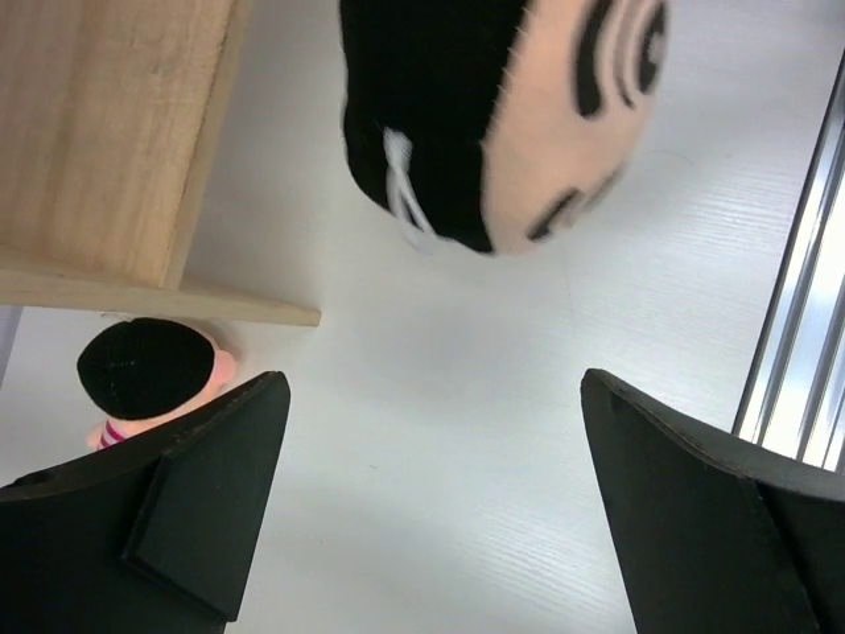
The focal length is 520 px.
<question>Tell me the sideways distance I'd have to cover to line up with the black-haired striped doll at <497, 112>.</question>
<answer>1.6 centimeters right</answer>
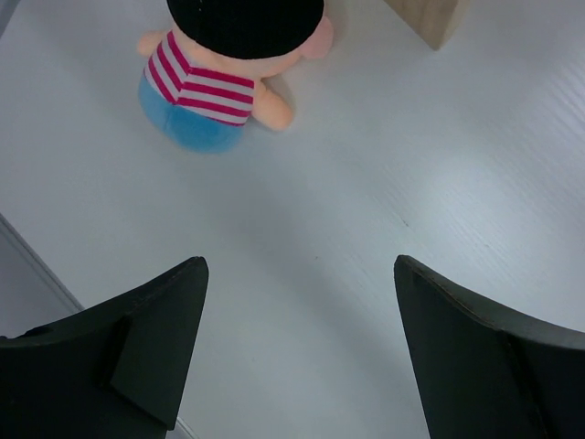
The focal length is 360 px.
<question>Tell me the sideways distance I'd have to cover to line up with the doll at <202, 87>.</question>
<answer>7.1 centimeters left</answer>
